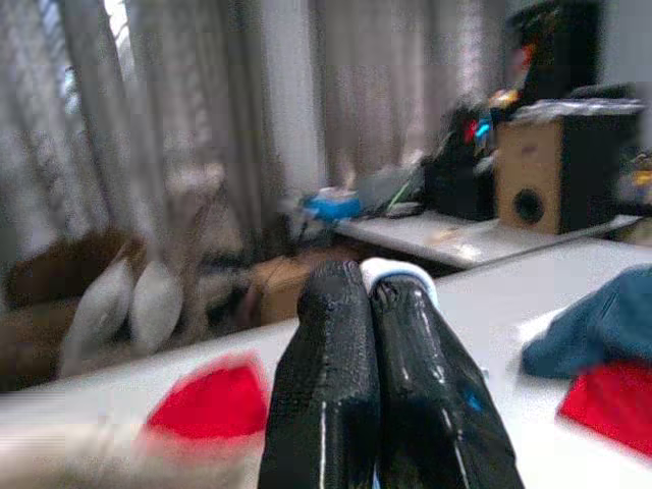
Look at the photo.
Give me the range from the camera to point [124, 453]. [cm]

31.2 centimetres

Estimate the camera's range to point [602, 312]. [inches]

22.8 inches

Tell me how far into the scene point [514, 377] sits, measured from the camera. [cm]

59.5 centimetres

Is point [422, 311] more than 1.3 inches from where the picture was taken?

Yes

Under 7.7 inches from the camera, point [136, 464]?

No

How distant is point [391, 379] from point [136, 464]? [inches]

12.5 inches

